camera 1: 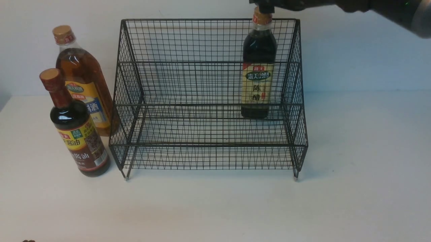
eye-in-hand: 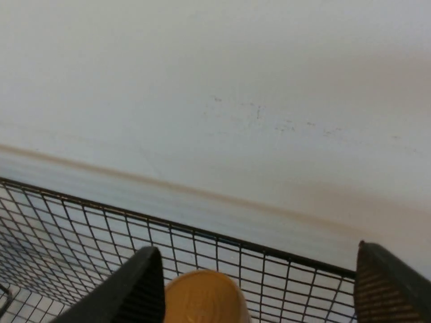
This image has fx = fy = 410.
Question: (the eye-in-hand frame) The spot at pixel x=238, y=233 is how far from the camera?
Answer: I'd estimate 294 mm.

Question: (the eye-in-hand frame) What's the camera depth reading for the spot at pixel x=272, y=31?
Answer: Maybe 177 mm.

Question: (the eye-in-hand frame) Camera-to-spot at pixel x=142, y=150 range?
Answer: Maybe 266 mm.

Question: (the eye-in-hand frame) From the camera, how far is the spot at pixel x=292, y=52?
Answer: 181 mm or so.

